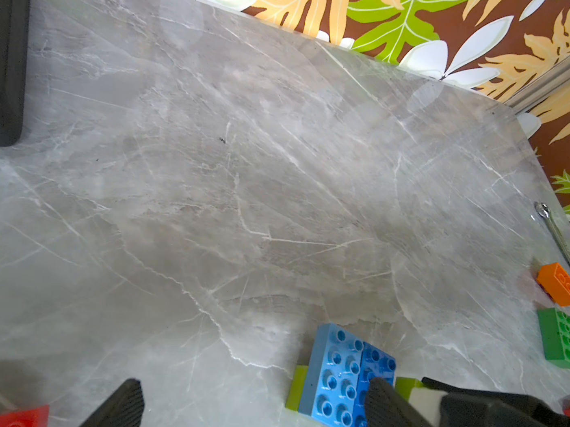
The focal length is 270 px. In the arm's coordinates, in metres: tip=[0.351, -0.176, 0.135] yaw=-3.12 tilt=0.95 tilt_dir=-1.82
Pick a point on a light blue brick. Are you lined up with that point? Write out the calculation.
Light blue brick: at (335, 359)
Where the gripper would land if lowered vertically: (194, 384)
Offset right in the image ≈ 0.096 m
Offset up in the image ≈ 0.016 m
Image right, in the arm's axes = (cos(yaw), sin(yaw)) = (cos(-3.12), sin(-3.12)) = (-1.000, -0.022)
Image up, in the arm's axes = (-sin(yaw), cos(yaw)) = (0.022, -1.000)
Move = offset right × image right + offset up × image up = 0.096 × (-1.000, -0.022) + 0.016 × (0.022, -1.000) = (-0.096, -0.018) m
New position = tip + move = (0.351, -0.176) + (-0.096, -0.018) = (0.255, -0.194) m
Length of the move = √((-0.096)² + (-0.018)²) = 0.098 m
Lined up (within 0.02 m)? 0.098 ≥ 0.02, so no
